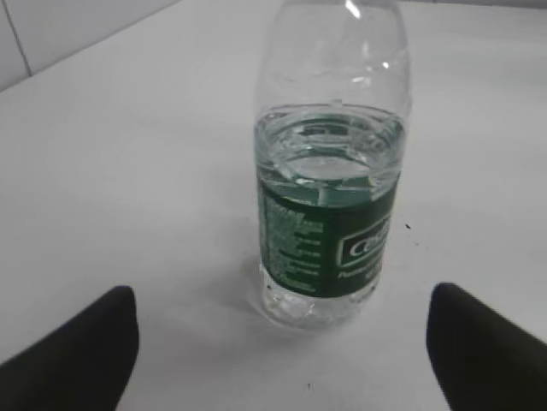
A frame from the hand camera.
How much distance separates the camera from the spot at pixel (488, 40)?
0.480 metres.
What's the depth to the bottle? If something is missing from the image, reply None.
0.153 metres.
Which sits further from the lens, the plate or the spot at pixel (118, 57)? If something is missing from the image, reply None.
None
